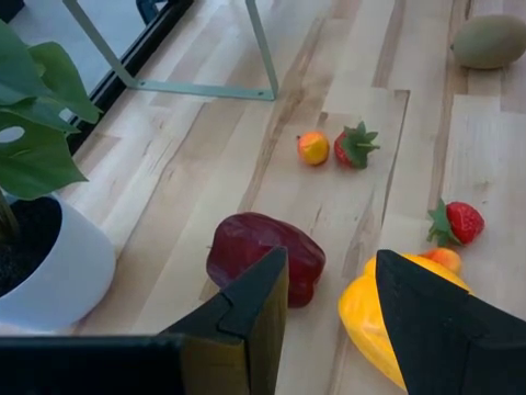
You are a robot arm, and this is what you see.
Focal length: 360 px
Is the gripper's horizontal pixel coordinate larger or smaller than the maroon fruit seen at column 252, row 238's, when x is measured from the left edge of the camera image? Format: JSON
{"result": "larger"}
In a y-up frame laid over the photo, is the y component of the offset vector from the pepper seen at column 365, row 314 toward the maroon fruit seen at column 252, row 238 positive or negative? Format: JSON
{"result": "positive"}
If you sort the pepper seen at column 365, row 314 and the maroon fruit seen at column 252, row 238 by negative x ascending, which is at index 0, the pepper seen at column 365, row 314 or the maroon fruit seen at column 252, row 238? Format: JSON
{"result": "the pepper"}
